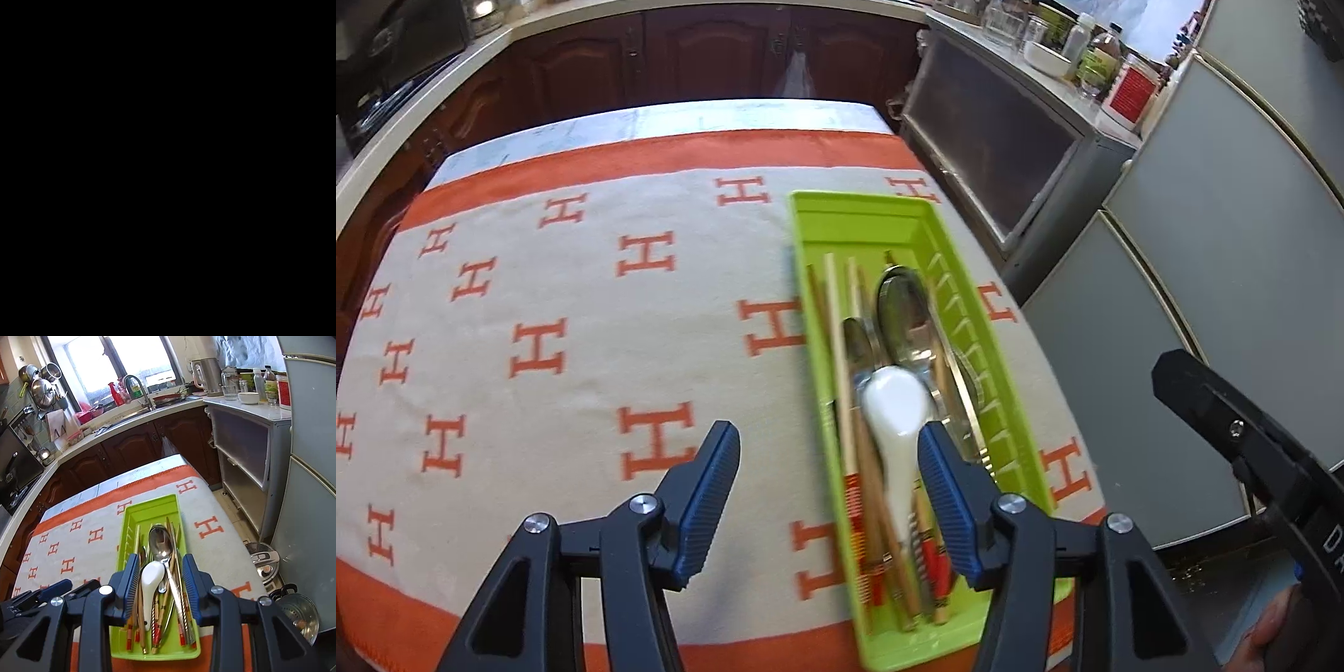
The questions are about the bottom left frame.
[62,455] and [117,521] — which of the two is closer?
[117,521]

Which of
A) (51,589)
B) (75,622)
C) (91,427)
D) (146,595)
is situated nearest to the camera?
(75,622)

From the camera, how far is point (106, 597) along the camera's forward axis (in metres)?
0.07

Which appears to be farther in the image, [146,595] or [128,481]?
[128,481]

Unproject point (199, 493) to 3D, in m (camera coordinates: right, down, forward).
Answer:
(0.076, -0.025, 0.391)

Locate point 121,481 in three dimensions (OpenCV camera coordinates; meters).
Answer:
(-0.162, -0.081, 0.569)

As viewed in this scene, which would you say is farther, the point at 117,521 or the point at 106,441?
the point at 106,441

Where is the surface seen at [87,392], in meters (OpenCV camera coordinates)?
(-0.778, -1.138, 1.238)

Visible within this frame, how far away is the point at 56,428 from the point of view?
98.6cm

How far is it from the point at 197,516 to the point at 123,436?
0.85 metres

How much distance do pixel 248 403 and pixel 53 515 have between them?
0.97 m

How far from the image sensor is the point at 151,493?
446 millimetres

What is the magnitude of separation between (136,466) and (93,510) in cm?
69.3

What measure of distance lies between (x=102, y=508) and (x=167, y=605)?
35.3cm

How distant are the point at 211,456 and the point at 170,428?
36.8 centimetres

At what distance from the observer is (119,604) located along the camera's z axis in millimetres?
69

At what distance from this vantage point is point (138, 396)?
1.27m

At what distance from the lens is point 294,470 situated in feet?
1.40

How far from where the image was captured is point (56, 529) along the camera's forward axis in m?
0.47

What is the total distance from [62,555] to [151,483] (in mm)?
330

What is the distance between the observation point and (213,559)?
25.7 cm

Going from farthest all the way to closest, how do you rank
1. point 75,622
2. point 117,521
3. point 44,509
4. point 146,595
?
point 44,509 > point 117,521 > point 146,595 > point 75,622

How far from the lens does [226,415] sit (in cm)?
73.7
